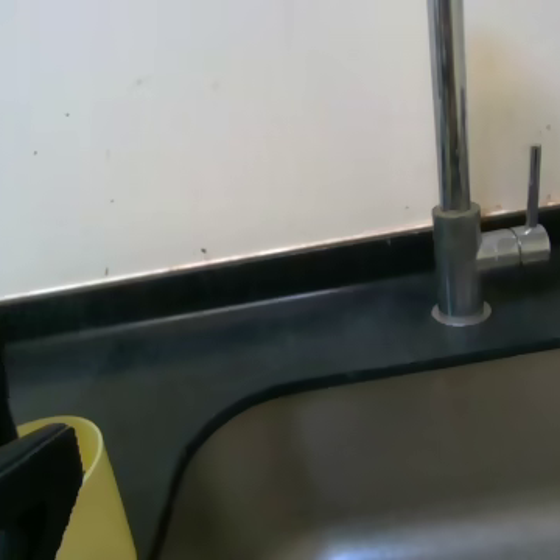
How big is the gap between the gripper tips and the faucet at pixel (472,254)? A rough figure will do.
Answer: It's 34 centimeters.
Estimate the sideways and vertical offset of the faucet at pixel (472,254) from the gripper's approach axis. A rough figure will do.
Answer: Shift 11 centimeters to the right and 10 centimeters down.
